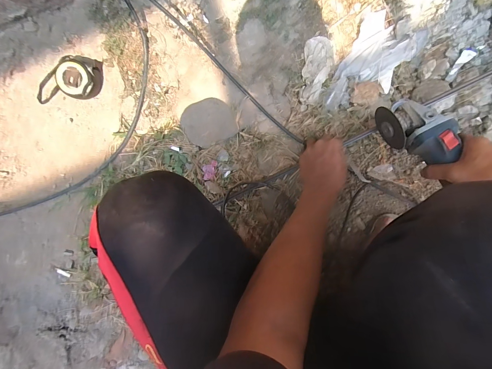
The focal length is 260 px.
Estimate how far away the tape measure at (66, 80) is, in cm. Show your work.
Endpoints: (38, 85), (94, 85)
Physical span ≈ 10.9 cm
Span in the image = 94 - 38 = 56 px
Distance from the camera = focal length · physical span / span in the image = 260 · 10.9 / 56 = 50.6 cm
